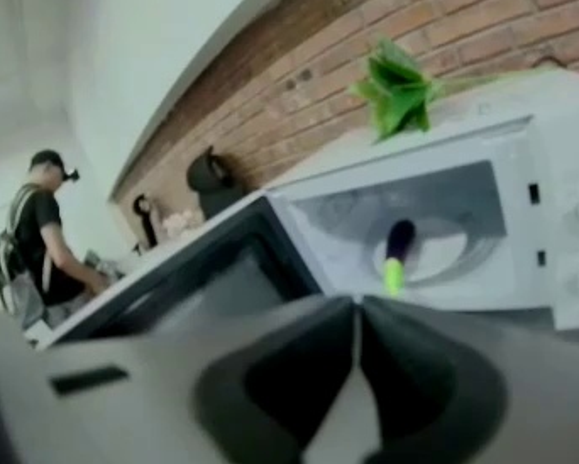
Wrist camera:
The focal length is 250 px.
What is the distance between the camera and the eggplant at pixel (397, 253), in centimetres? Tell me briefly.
Relative to the camera, the eggplant at pixel (397, 253) sits at a depth of 36.0 centimetres.
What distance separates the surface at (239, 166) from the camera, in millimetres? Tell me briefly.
The surface at (239, 166) is at a depth of 1080 millimetres.
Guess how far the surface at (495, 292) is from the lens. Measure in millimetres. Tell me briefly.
The surface at (495, 292) lies at roughly 245 millimetres from the camera.
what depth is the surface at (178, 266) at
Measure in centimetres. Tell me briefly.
The surface at (178, 266) is at a depth of 31.6 centimetres.
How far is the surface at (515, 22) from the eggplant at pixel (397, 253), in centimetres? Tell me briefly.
The distance separating the surface at (515, 22) and the eggplant at pixel (397, 253) is roughly 50.1 centimetres.
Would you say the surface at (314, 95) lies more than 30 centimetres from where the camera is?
Yes.
